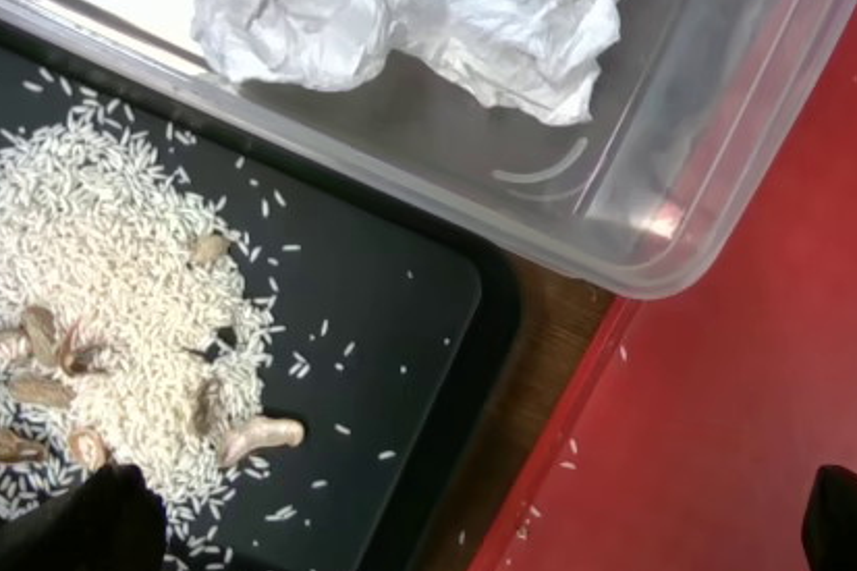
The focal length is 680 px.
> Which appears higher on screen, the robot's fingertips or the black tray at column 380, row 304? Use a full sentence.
The black tray at column 380, row 304 is higher in the camera image.
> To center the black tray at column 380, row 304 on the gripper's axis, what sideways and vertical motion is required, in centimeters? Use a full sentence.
To center the black tray at column 380, row 304 on the tool axis, the gripper moves 4.0 centimetres left and 5.7 centimetres down.
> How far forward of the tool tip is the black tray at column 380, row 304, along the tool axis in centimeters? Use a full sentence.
The gripper's remaining advance to be level with the black tray at column 380, row 304 is 15.8 centimetres.
